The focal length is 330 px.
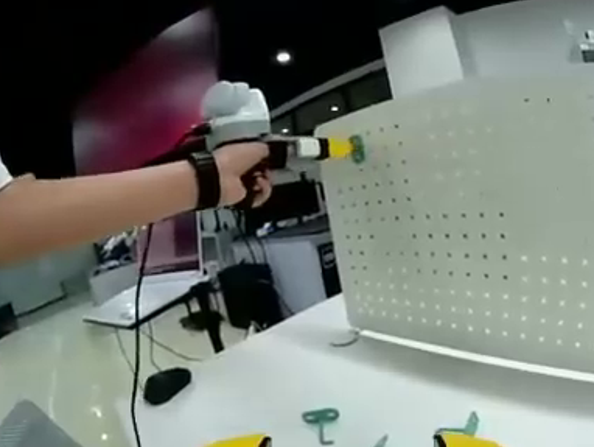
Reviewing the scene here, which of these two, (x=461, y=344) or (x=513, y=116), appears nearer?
(x=513, y=116)

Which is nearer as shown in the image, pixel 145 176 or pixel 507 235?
pixel 145 176

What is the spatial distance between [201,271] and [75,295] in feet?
17.32

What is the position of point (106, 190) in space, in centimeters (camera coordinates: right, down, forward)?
(-17.3, -3.6, 26.1)

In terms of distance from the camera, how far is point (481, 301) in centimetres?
36.4

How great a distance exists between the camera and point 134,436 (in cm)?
35.4

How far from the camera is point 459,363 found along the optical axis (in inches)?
15.02

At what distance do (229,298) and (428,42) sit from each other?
110.84 inches

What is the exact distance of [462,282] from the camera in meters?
0.38

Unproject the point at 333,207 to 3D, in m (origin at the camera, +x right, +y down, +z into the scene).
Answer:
(0.061, -0.026, 0.550)

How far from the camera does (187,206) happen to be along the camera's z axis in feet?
1.05

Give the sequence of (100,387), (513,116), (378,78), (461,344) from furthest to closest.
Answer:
(378,78), (100,387), (461,344), (513,116)

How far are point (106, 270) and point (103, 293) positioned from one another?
0.947ft

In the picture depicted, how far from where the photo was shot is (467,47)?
233.9cm

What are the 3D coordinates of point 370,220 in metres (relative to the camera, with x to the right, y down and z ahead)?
(0.112, -0.006, 0.494)

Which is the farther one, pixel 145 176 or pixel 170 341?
pixel 170 341

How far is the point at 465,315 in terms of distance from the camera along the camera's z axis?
0.38m

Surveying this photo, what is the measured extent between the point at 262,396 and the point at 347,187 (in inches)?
13.43

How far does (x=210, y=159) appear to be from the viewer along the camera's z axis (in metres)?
0.33

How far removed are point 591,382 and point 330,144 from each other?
1.483 feet

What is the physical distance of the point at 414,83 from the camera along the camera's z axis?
8.384ft

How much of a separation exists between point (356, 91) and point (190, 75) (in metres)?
3.62

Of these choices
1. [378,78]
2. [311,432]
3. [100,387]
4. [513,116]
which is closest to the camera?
[513,116]
